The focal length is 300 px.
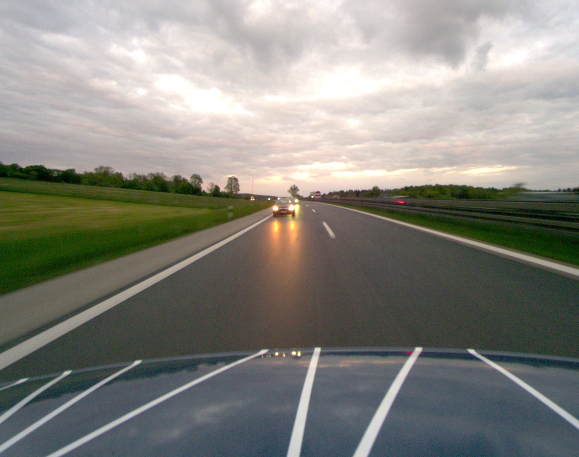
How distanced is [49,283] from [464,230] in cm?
1240

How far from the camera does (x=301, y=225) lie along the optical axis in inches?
676

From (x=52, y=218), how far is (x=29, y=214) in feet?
7.99

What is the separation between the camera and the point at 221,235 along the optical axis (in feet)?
45.5

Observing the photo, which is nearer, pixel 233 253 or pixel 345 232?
pixel 233 253

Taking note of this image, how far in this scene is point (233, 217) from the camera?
23.3m

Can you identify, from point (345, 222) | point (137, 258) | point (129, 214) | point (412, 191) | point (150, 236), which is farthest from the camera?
point (412, 191)

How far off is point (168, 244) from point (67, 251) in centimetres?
336

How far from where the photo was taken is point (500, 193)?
31.7 metres

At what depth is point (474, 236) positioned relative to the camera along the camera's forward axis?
9.86 meters

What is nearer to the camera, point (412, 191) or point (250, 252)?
point (250, 252)

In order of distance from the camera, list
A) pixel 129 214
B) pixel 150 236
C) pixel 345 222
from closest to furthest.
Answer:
pixel 150 236 < pixel 345 222 < pixel 129 214

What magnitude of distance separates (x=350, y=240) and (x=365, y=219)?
879 centimetres

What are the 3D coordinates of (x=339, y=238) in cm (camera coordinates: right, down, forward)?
(198, 35, 1149)

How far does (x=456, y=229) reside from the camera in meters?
11.6

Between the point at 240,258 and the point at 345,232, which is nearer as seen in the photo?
the point at 240,258

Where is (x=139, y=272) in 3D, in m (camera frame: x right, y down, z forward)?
(-3.49, 0.99, 7.63)

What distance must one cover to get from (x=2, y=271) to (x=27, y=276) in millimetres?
466

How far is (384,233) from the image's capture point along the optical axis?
39.7 feet

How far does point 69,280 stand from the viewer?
7088 mm

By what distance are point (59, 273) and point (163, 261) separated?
2161mm

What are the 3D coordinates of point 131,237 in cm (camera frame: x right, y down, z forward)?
(-603, 29, 1238)

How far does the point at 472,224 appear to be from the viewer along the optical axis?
976 cm
